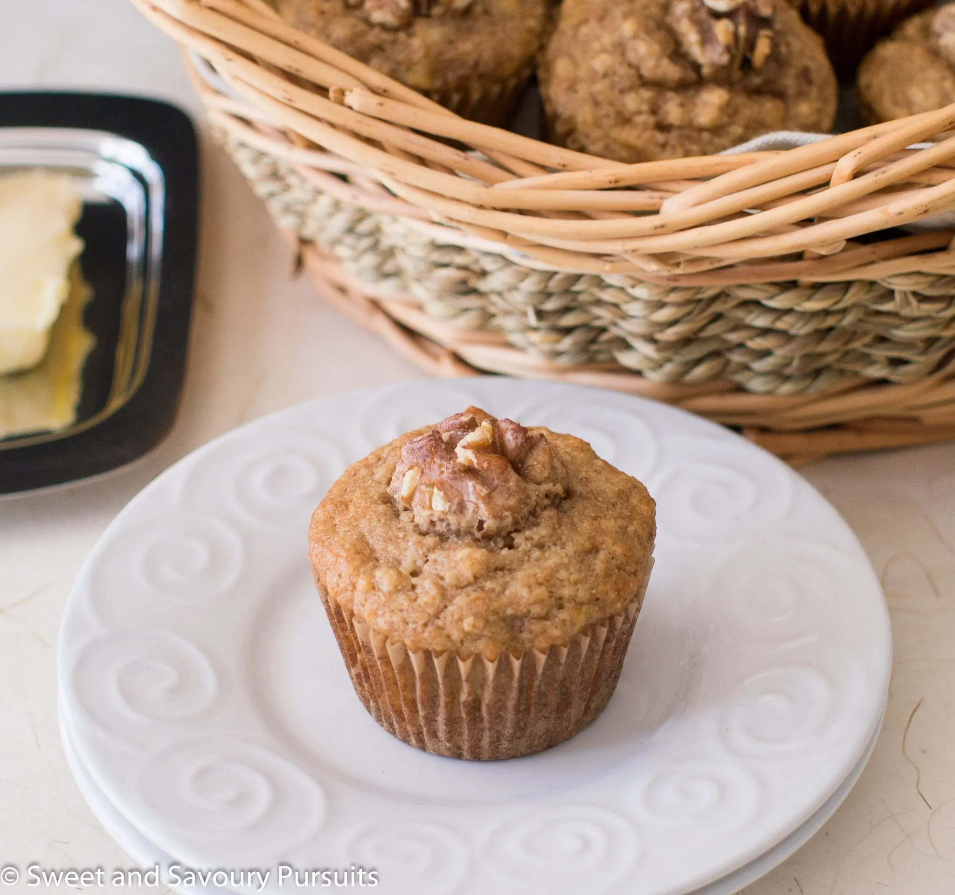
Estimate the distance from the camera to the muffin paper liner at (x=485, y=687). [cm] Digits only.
36.4

